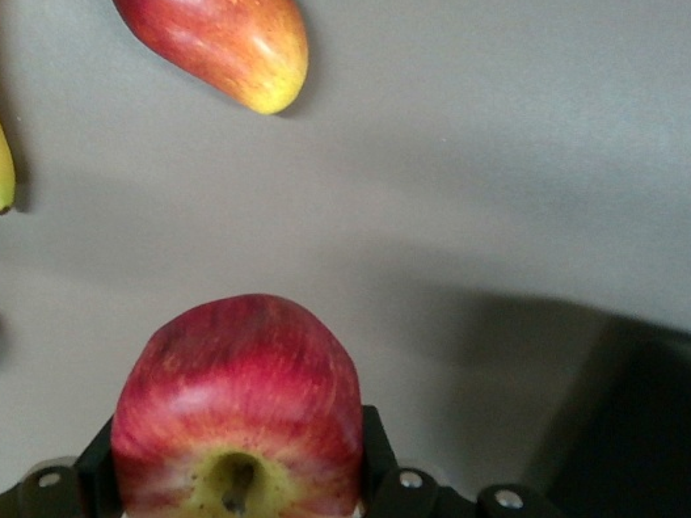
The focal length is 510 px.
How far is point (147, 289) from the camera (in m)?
0.341
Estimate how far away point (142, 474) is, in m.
0.123
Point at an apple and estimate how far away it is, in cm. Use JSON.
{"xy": [237, 424], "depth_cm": 11.8}
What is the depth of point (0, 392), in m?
0.376
